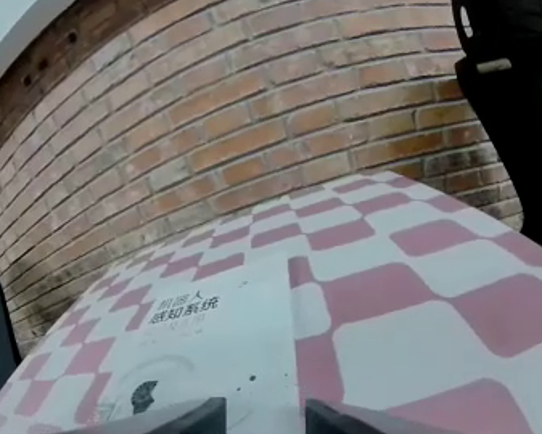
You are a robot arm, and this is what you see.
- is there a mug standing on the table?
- no, there's no mug on it.
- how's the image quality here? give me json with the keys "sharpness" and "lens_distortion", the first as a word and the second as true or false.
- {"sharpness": "soft", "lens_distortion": true}
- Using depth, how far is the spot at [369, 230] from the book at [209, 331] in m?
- Roughly 0.228 metres
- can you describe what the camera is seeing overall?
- a white book with chinese text on its cover lies on a pink and white checked surface, with a brick wall behind it. there's a dark object at the upper right, and the dark tips of a gripper show along the bottom edge.
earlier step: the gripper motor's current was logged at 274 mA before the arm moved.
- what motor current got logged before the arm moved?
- it was logged at 274 mA.
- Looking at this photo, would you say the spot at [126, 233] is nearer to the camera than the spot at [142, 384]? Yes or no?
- No
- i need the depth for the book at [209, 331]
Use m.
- Roughly 0.209 metres
